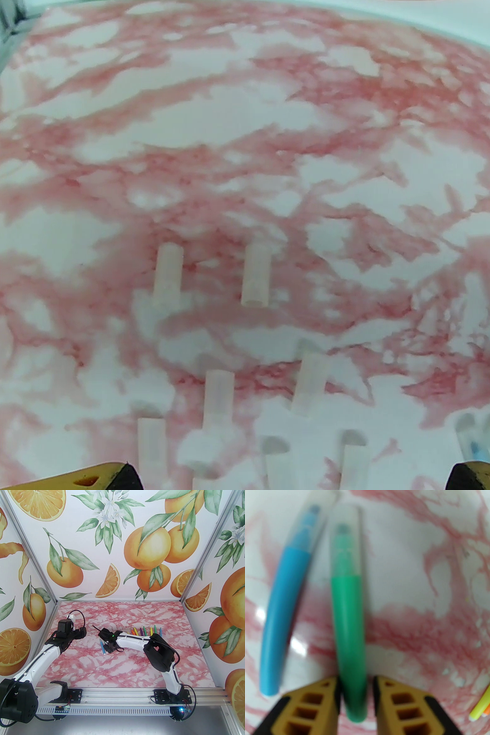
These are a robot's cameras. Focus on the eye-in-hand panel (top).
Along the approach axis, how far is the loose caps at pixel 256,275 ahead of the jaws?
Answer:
16.2 cm
